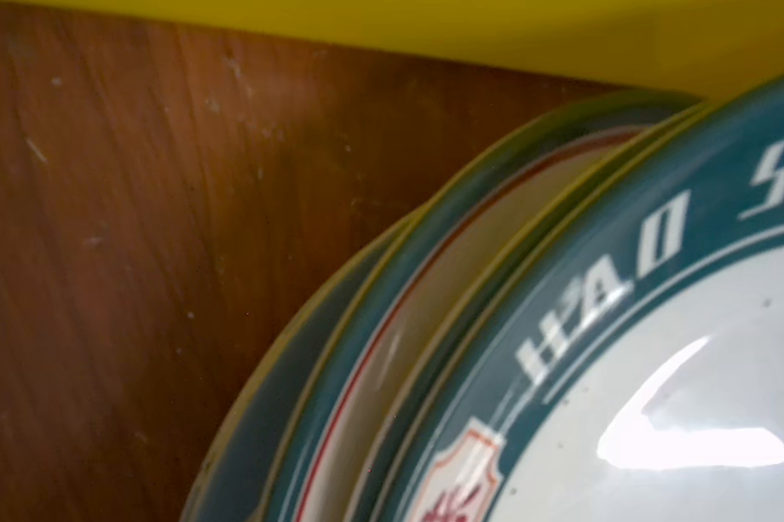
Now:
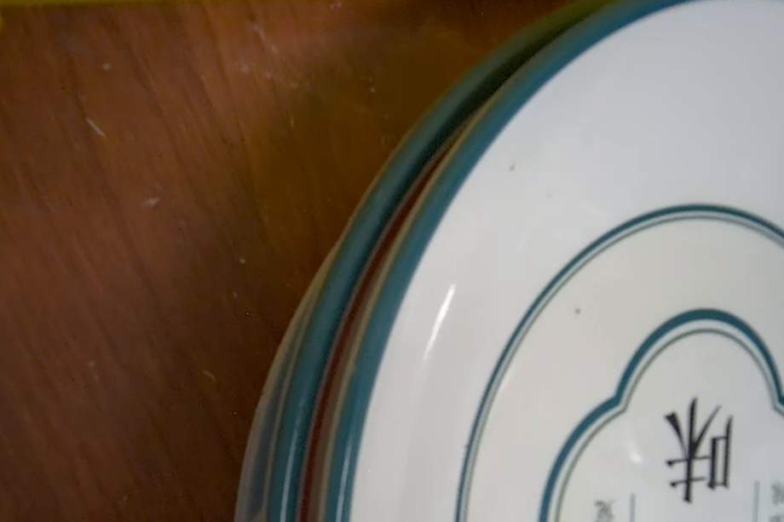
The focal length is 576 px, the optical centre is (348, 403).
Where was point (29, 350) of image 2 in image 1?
out of view
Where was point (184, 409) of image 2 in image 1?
[108, 471]
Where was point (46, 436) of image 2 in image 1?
out of view
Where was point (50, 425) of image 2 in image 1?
out of view
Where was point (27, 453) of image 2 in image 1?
out of view
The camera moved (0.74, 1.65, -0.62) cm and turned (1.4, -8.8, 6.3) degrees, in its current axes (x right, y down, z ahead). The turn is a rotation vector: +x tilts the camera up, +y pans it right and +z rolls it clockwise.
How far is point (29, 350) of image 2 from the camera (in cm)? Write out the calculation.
Same point in image 1: out of view, so can't triangulate
Estimated depth ~ 10.3 cm
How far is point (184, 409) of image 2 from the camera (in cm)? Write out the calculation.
Same point in image 1: (108, 471)
Lens distortion: small
Without the rotation = (108, 471) rotated by (-1.4, 8.8, -6.3) degrees = (215, 502)
Parallax in y = 502 - 409 = 93 px
Pixels from centre = 502 - 403 = 99 px
Depth = (focal length * move down - pixels from centre * move ahead) / parallax = (576 * 1.65 - 99 * (-0.62)) / 93 = (950.4 - (-61.38)) / 93 = 1011.78 / 93 = 10.9 cm
